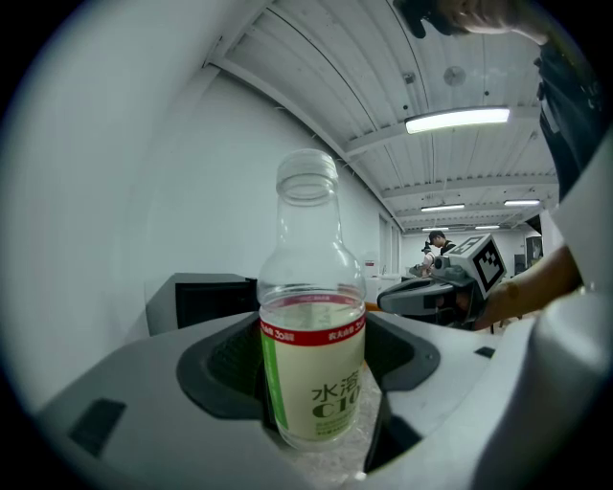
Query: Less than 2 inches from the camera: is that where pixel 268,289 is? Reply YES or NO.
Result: NO
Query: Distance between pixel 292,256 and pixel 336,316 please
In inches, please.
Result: 1.7
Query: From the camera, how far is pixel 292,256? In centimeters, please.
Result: 8.6
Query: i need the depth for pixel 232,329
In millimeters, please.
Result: 73
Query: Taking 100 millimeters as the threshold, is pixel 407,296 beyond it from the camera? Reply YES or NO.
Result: YES
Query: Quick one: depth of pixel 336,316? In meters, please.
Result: 0.072
